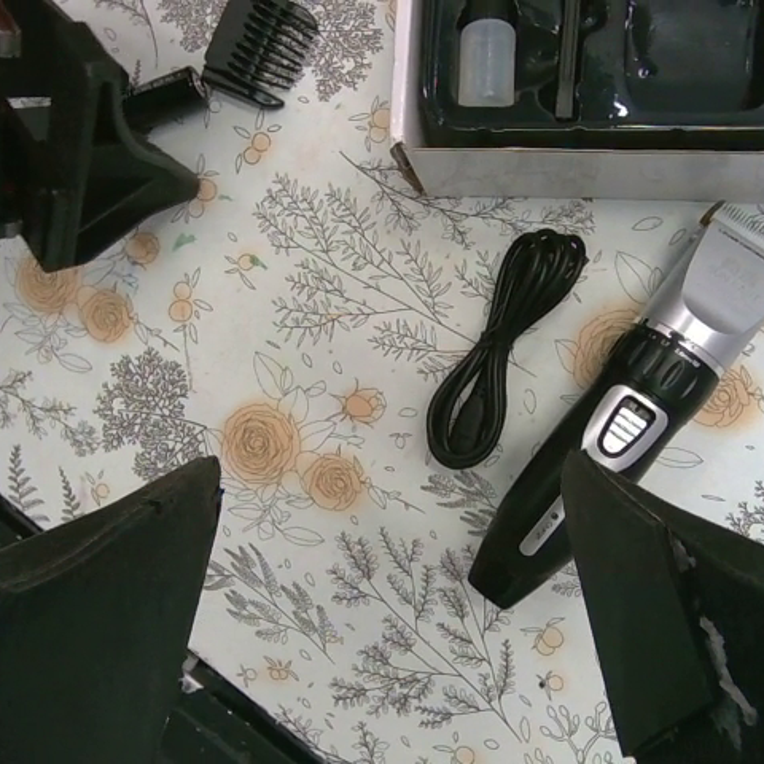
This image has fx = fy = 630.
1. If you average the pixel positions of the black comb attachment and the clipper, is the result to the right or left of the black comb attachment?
right
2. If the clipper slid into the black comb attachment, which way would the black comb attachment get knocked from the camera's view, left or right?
left
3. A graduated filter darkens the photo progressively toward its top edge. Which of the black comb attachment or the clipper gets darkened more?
the black comb attachment
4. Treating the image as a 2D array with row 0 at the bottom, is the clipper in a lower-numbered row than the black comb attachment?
yes
